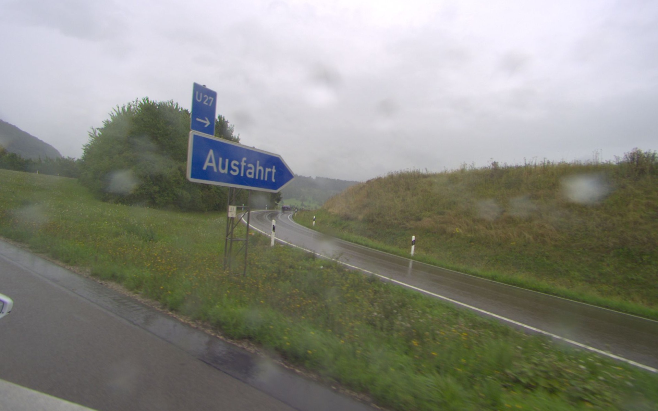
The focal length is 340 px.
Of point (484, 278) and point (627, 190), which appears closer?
point (484, 278)

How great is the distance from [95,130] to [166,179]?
47862 mm

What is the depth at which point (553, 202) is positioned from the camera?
18.6 metres

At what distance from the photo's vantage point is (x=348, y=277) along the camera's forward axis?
8.59m

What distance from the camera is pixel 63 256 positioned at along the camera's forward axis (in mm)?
6564

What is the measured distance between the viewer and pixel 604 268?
1352 centimetres

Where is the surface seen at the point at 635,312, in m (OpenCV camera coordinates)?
(8.50, 2.63, 9.41)

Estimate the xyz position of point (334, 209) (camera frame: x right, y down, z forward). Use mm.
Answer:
(530, -628, 42186)

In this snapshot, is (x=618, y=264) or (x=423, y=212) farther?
(x=423, y=212)

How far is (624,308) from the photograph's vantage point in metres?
9.62

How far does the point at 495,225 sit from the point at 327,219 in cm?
2283

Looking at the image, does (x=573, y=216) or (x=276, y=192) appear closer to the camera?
(x=276, y=192)

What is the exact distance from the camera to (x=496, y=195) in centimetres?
2273

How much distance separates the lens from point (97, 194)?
3040 centimetres

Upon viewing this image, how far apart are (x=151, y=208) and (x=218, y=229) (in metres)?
14.3

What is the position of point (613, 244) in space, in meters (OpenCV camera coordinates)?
(12.02, 1.21, 14.34)

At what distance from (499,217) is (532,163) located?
6.64m

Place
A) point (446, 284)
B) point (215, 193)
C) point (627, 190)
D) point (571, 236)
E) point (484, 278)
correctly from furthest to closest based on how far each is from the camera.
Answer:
point (627, 190) > point (571, 236) > point (484, 278) > point (446, 284) > point (215, 193)

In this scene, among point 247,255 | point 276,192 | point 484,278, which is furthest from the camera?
point 484,278

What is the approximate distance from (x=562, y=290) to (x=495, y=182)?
14873 mm

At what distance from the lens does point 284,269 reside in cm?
819

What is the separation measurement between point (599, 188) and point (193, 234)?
70.6 feet

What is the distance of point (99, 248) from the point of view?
7362 millimetres
